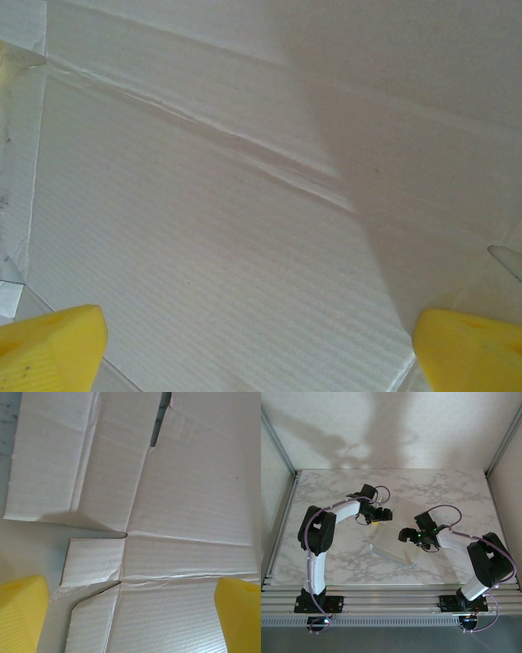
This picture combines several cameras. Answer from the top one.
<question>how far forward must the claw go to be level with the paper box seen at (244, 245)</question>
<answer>2.9 centimetres</answer>
